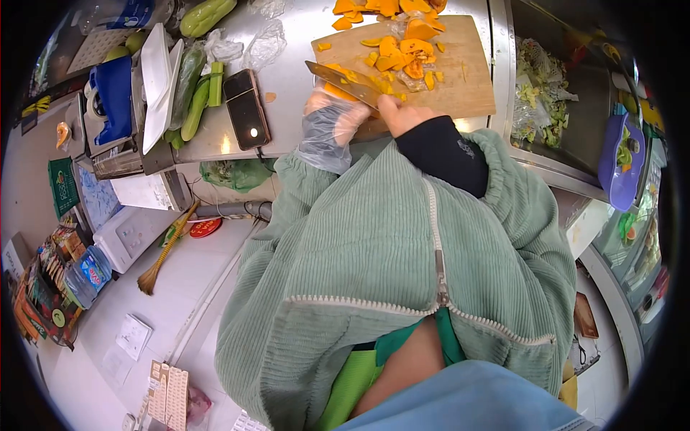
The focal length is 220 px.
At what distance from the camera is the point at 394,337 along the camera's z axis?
133 millimetres

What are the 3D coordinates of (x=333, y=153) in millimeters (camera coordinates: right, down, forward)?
(-7, -82, 277)

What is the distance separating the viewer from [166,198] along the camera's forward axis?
0.495m

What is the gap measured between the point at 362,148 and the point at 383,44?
188 millimetres

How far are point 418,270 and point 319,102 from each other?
225mm

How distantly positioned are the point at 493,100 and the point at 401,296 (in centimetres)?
38.6

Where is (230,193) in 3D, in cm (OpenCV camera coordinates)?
(-85.2, -19.3, 159.6)

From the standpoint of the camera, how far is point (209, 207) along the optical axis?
5.344 feet

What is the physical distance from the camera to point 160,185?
1.523 ft

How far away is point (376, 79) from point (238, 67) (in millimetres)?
275

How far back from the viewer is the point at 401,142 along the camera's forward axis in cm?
25.6

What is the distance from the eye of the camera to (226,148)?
43.1cm

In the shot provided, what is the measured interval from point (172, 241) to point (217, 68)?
1.542 m

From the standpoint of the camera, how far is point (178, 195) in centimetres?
51.3

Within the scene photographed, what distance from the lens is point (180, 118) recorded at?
330mm

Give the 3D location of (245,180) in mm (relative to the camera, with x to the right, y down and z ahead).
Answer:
(-565, -227, 1252)

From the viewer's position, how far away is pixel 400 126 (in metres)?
0.235

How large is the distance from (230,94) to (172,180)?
0.928 ft
